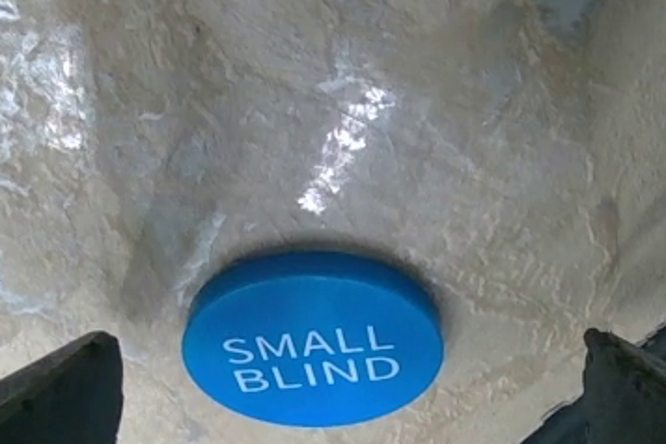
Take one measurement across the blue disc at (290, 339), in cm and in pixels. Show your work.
Actual span: about 4.9 cm
Endpoints: (183, 339), (444, 339)
Span in the image = 444 - 183 = 261 px
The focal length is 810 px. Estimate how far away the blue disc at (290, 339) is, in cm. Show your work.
Depth = focal length * actual span / span in the image = 810 * 4.9 / 261 = 15.2 cm
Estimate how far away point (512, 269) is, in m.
0.147
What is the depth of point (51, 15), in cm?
10.8
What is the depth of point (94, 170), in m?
0.128
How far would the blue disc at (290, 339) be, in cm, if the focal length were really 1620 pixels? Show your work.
Depth = focal length * actual span / span in the image = 1620 * 4.9 / 261 = 30.4 cm
